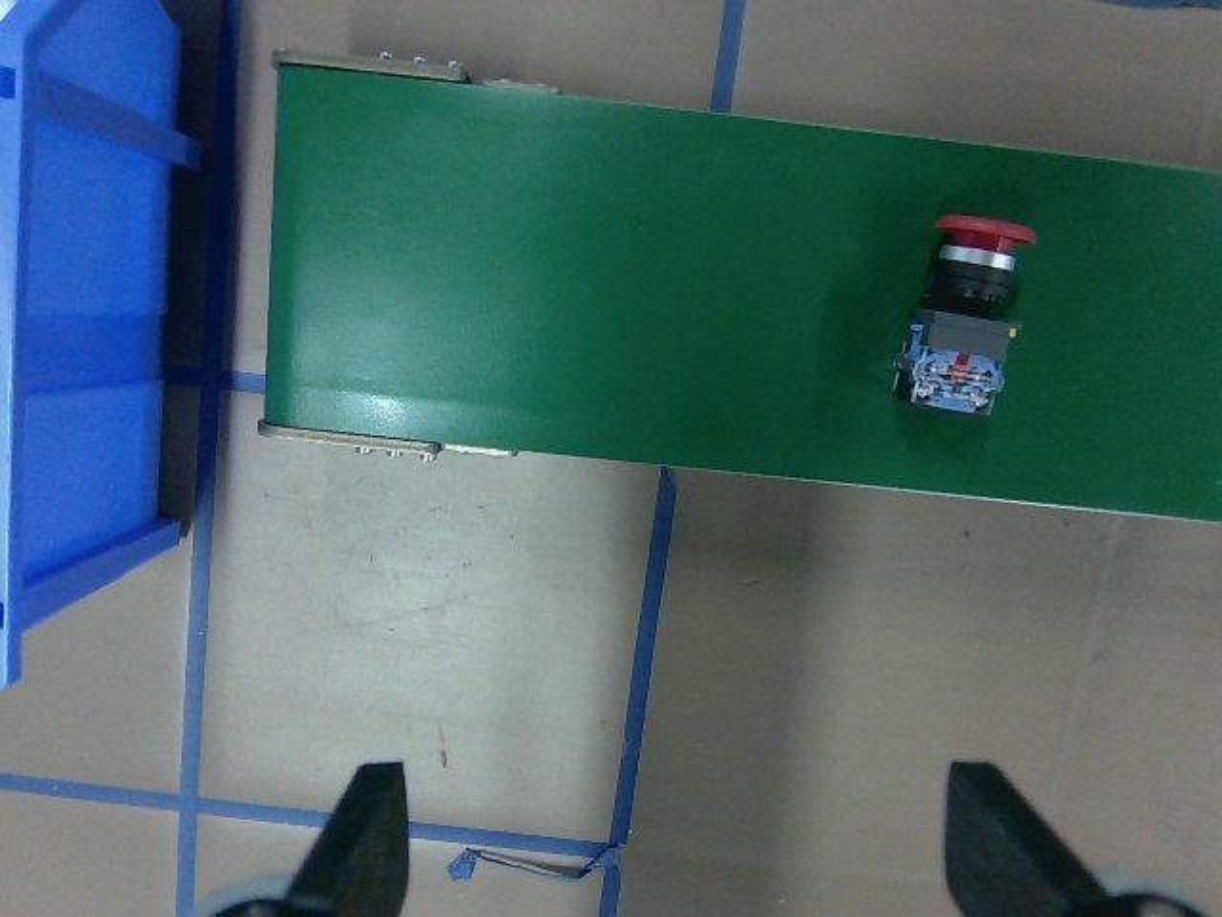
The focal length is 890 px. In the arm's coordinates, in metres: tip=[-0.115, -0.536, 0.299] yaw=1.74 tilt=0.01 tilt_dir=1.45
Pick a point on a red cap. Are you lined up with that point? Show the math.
Red cap: pixel (969, 230)
Where the gripper would land: (637, 504)
Error right in the image ≈ 0.134 m
Error up in the image ≈ 0.126 m
Image right, in the arm's axes = (cos(yaw), sin(yaw)) = (cos(1.74), sin(1.74)) = (-0.168, 0.986)
Image up, in the arm's axes = (-sin(yaw), cos(yaw)) = (-0.986, -0.168)
Move = error right * image right + error up * image up = 0.134 * (-0.168, 0.986) + 0.126 * (-0.986, -0.168) = (-0.147, 0.111) m
New position = tip + move = (-0.115, -0.536) + (-0.147, 0.111) = (-0.262, -0.425) m
Length of the move = sqrt((-0.147)^2 + 0.111^2) = 0.184 m
Lined up (within 0.02 m)? 0.184 >= 0.02, so no
